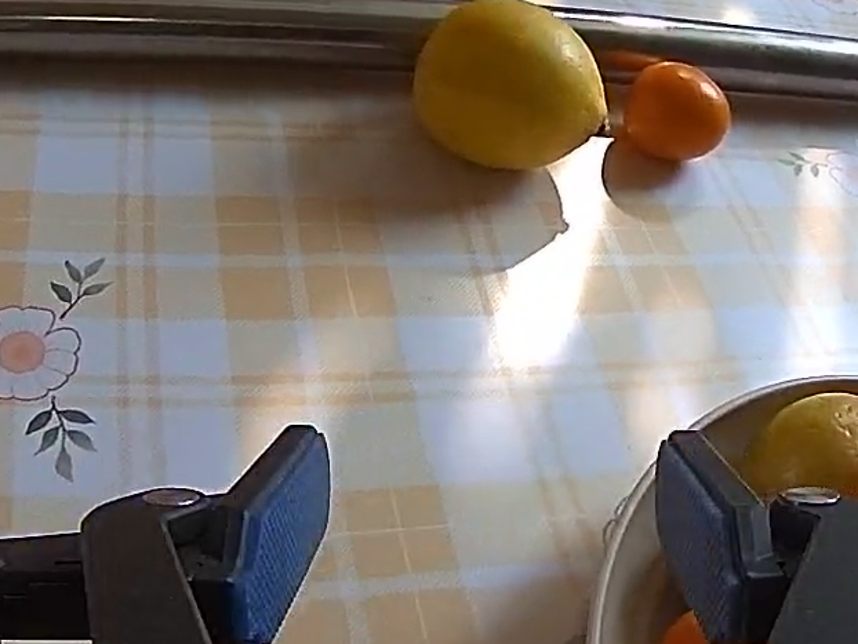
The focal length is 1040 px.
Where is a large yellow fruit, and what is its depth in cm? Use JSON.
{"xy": [509, 91], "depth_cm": 31.8}
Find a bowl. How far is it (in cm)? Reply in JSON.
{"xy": [632, 601], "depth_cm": 22.0}
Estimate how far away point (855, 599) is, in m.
0.08
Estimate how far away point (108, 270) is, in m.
0.28
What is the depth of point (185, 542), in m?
0.10
